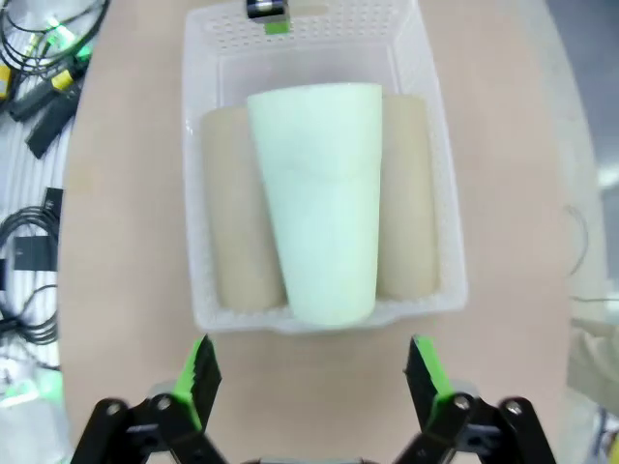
<question>How far is it from the mint green cup seen at (x=324, y=203) over to the surface at (x=278, y=393) (meters)?</question>
<answer>0.208</answer>
<question>depth from camera for the mint green cup seen at (x=324, y=203)
(Unit: meters)</question>
<answer>0.199</answer>
<question>If I'm looking through this camera, how far away is the surface at (x=327, y=224) (meters)?</question>
<answer>0.205</answer>
<question>From the viewpoint of this shot, is the surface at (x=614, y=239) under 0.8 metres away? True or false?</question>
<answer>false</answer>
<question>Depth estimate for the surface at (x=132, y=53), please. (Unit: meters)</question>
<answer>0.355</answer>
<question>Check whether the surface at (x=419, y=39) lies at a greater depth than the surface at (x=164, y=136). True or false?</question>
<answer>false</answer>
<question>I'd like the distance from the camera to the surface at (x=588, y=149). (Unit: meters)</question>
<answer>1.268</answer>
